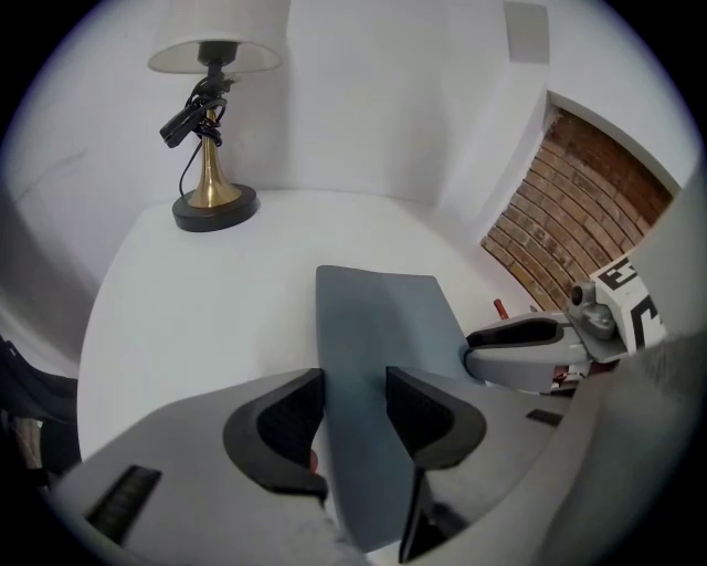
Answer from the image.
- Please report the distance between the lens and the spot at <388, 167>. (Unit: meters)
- Close to 0.393 m.
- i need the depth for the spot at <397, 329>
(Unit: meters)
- Depth: 0.148 m.
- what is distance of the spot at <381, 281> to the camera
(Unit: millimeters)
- 181 mm, roughly.
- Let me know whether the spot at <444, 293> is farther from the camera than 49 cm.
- no
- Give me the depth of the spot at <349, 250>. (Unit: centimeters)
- It's 22.5 cm away.
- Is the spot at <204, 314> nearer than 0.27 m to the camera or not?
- yes
